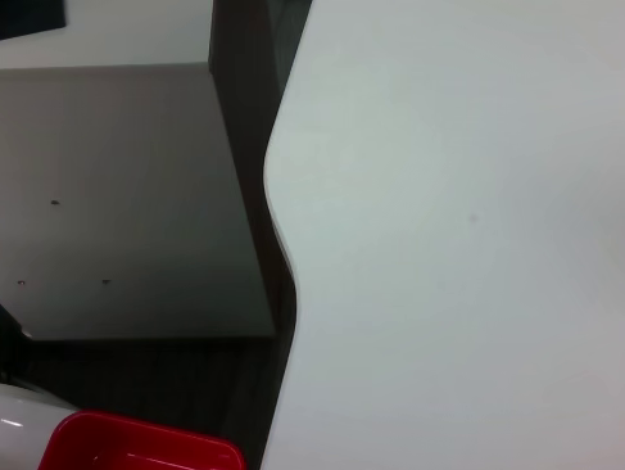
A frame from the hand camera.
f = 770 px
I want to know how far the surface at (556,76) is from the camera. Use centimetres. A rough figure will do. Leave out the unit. 25
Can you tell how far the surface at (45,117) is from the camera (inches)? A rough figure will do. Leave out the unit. 23
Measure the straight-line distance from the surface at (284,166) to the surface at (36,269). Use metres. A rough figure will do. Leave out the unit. 0.62
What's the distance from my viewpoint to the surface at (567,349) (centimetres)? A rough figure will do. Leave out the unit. 21
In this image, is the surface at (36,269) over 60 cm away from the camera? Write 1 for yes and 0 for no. 1
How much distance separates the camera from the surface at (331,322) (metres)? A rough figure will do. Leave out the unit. 0.21
